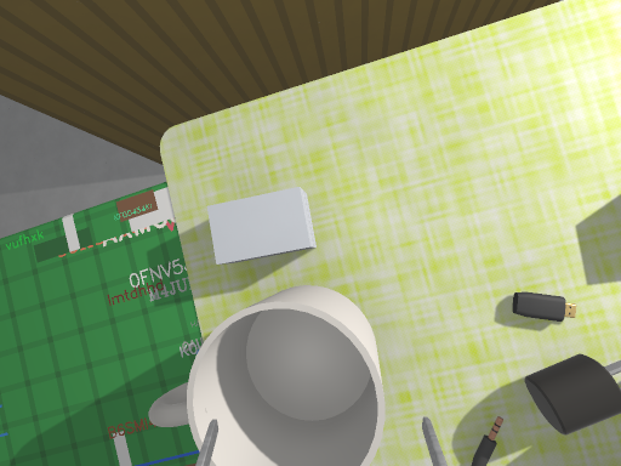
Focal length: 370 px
### What's the lateral misalignment of the plug located at <486, 445> relative to the jaws (cm)? Round it. Tell me briefly.
10 cm to the right.

### Along the gripper's forward direction, how far do the fingertips have left to the plug located at <486, 445> (cm)? Round it. Tell me briefly.
5 cm ahead.

### State the gripper-frame displacement from the fingertips to pixel <573, 104>. Report lengths in cm. Round it. Reply in plain English.
15 cm to the right, 10 cm up and 14 cm forward, gripper frame.

### If the hand keeps moving straight where it points, how far until the fingertips are level with the block (cm)? Round it. Tell me briefly.
10 cm ahead.

### distance gripper fingertips→the mug (cm)? Round it. Tell me briefly.
Around 11 cm, I'd say.

### Tell me the horizontal and vertical moves to align the end effector with the block. Report lengths in cm. Round it. Answer in a sentence.
Go 3 cm to the left and 3 cm up.

